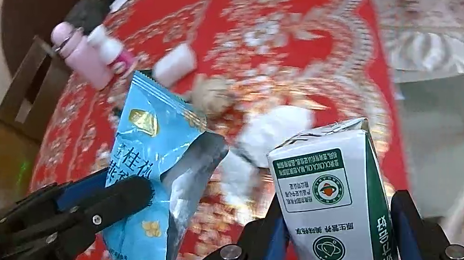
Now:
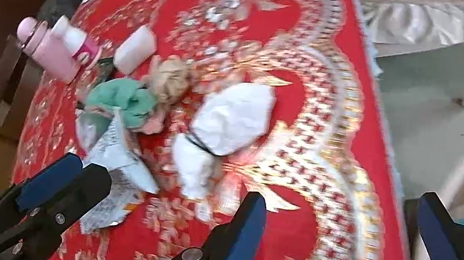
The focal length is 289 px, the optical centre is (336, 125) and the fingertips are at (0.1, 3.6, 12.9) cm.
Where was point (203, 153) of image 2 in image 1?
[247, 165]
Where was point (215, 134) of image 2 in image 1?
[259, 149]
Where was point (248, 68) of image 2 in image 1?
[288, 91]
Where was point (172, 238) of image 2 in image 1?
[212, 239]
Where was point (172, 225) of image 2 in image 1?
[212, 228]
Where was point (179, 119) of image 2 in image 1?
[222, 133]
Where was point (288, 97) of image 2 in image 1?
[324, 120]
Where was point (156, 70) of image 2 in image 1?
[200, 87]
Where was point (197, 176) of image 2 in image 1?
[239, 185]
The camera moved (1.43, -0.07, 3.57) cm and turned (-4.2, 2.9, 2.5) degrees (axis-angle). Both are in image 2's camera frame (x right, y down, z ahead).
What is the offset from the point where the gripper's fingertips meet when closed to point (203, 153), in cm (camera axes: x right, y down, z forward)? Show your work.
In image 1: (247, 165)
Lens distortion: too large to triangulate
Depth ≈ 20.2 cm
Right of the camera ≈ -10.1 cm
Down from the camera ≈ 2.2 cm
Offset = (right, down, depth) − fingertips = (-10.1, 2.2, 20.2) − (0.1, 3.6, 12.9) = (-10.2, -1.4, 7.3) cm
If I closed now, would that point be between the fingertips? no
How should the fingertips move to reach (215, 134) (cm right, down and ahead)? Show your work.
In image 1: (259, 149)
Lens distortion: too large to triangulate
Depth ≈ 20.4 cm
Right of the camera ≈ -9.1 cm
Down from the camera ≈ 0.7 cm
Offset = (right, down, depth) − fingertips = (-9.1, 0.7, 20.4) − (0.1, 3.6, 12.9) = (-9.2, -2.9, 7.5) cm
If I closed now, would that point be between the fingertips? no
